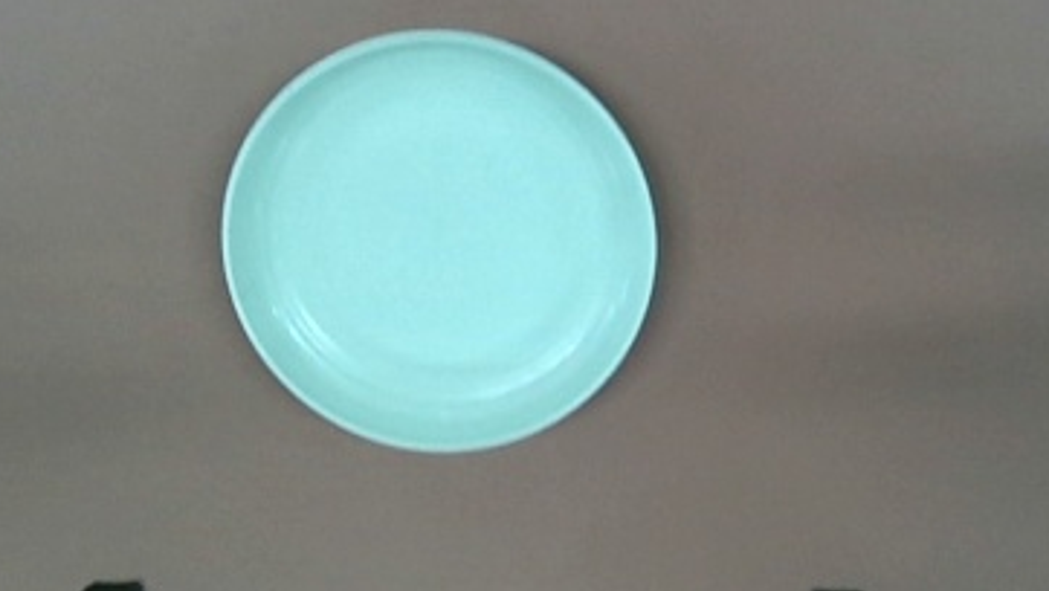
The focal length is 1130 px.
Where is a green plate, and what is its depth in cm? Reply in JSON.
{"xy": [441, 239], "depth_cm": 53.2}
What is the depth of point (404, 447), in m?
0.540
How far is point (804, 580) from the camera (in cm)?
57.4
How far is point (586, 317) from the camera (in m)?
0.533
